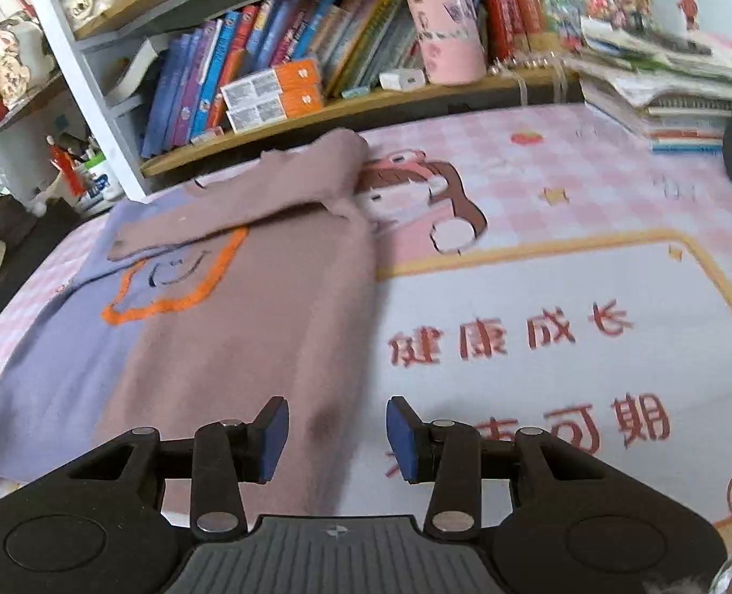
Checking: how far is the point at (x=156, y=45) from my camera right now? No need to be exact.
48 cm or so.
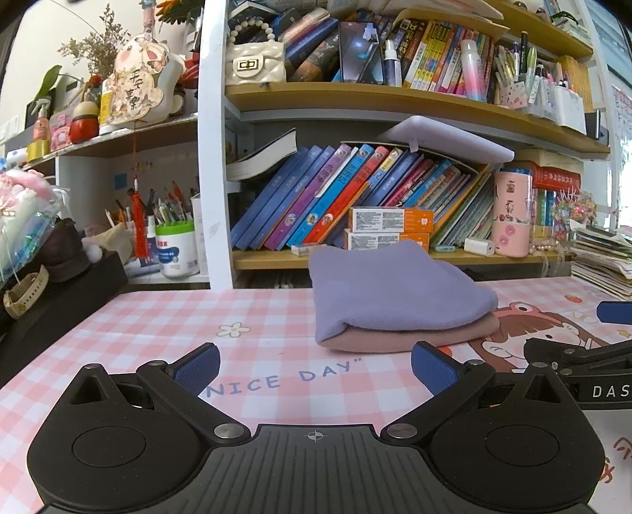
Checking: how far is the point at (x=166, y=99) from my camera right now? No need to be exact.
38 cm or so.
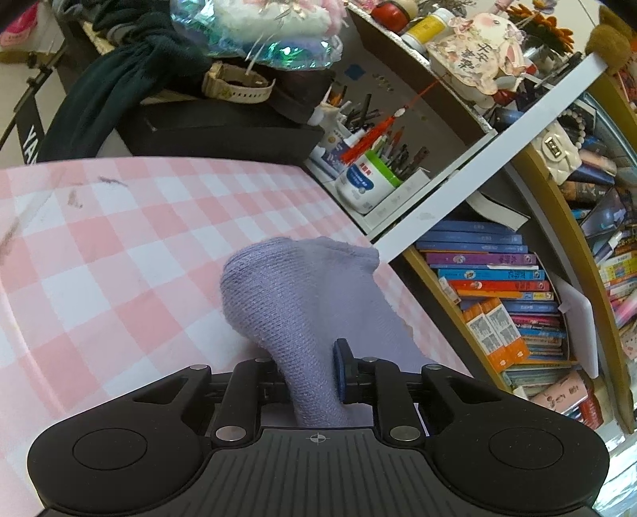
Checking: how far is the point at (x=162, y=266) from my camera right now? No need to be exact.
14 cm or so.
